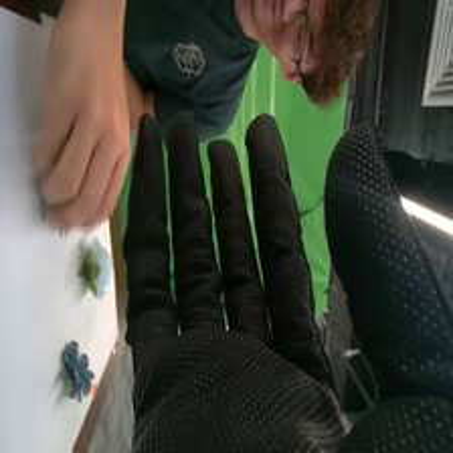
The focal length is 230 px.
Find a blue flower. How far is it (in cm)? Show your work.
Location: (96, 267)
Edges: (83, 268), (110, 268)
Apparent span = 110 - 83 = 27 px
Physical span: about 3.6 cm
Distance from the camera = focal length * physical span / apparent span = 230 * 3.6 / 27 = 30.7 cm
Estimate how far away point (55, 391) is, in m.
0.266
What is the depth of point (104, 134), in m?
0.246
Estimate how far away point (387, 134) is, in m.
2.178
